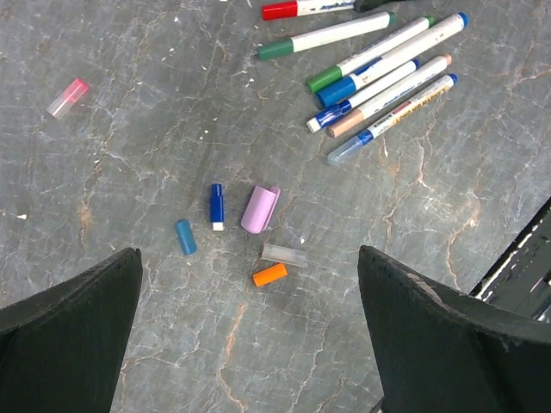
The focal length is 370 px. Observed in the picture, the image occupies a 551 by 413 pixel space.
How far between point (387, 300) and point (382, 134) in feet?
0.836

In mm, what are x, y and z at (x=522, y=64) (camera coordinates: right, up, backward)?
(223, 129, -350)

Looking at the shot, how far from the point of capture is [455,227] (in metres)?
0.358

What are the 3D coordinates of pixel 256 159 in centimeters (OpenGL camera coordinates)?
(-1.7, 4.2, -33.7)

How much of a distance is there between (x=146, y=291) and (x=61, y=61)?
0.219 meters

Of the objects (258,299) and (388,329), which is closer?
(388,329)

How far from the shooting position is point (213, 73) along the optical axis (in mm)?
327

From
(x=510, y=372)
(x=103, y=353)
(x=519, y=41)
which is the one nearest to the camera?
(x=510, y=372)

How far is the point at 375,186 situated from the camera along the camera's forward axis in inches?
13.70

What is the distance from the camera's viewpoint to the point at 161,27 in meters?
0.319

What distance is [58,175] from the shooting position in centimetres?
32.3

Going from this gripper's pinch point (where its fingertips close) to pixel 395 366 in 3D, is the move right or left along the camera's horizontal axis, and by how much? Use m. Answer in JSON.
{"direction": "right", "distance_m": 0.046}

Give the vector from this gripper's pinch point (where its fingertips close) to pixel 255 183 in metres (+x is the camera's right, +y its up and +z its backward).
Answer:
(-0.008, 0.040, -0.190)

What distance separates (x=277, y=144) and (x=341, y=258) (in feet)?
0.398

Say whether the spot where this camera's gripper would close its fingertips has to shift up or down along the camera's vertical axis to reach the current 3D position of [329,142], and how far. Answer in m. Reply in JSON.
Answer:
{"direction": "up", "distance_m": 0.077}

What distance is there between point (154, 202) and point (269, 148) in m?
0.116

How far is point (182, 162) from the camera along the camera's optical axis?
0.331m

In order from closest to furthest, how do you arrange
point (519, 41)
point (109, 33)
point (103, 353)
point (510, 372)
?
1. point (510, 372)
2. point (103, 353)
3. point (109, 33)
4. point (519, 41)

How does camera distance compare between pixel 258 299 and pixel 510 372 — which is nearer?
pixel 510 372

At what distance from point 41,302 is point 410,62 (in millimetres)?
336

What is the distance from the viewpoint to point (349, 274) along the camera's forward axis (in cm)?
35.4

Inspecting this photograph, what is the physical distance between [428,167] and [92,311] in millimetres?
322

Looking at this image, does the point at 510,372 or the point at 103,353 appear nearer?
the point at 510,372

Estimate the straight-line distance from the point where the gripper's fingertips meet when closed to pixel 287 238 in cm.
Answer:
19.9

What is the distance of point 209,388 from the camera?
0.352 metres

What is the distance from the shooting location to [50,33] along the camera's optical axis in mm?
311

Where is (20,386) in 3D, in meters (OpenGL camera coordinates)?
(-0.049, -0.034, -0.067)
